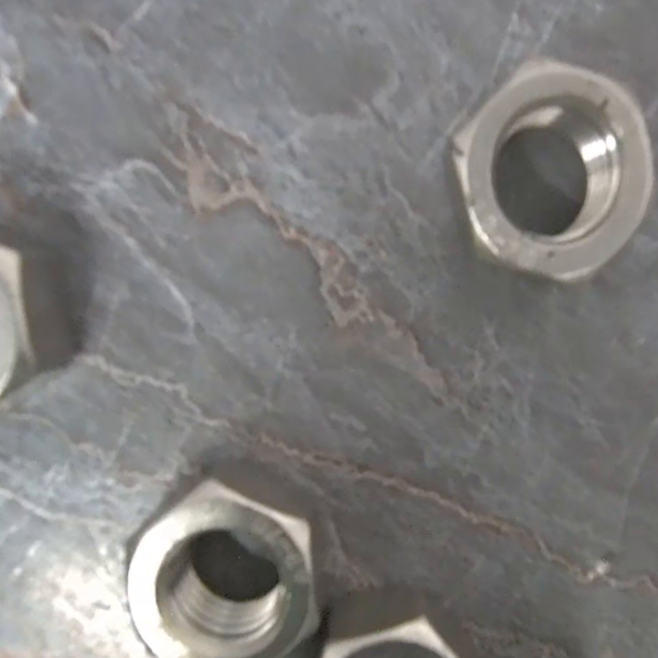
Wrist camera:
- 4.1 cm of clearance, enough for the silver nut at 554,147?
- yes
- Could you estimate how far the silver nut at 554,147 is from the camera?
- 8.7 cm
